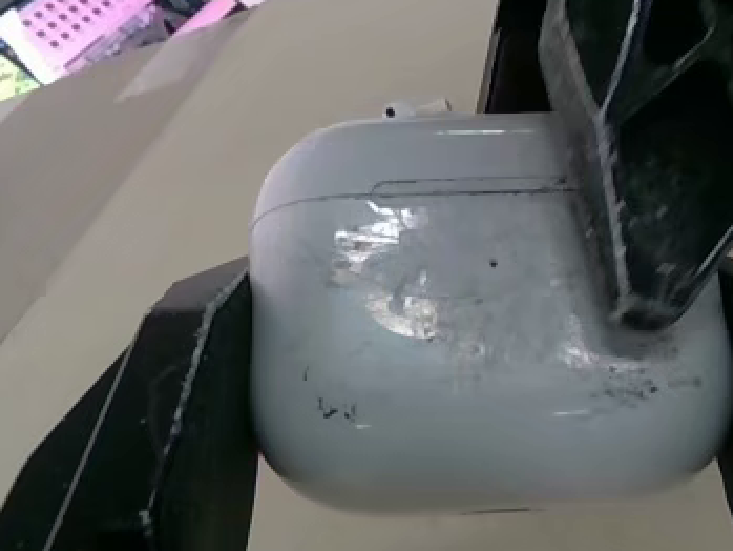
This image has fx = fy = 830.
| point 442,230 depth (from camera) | 8.4 centimeters |
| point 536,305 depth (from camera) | 7.9 centimeters |
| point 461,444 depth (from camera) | 7.7 centimeters |
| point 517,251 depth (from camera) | 8.2 centimeters |
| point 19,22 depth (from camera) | 91.5 centimeters |
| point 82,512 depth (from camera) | 6.5 centimeters |
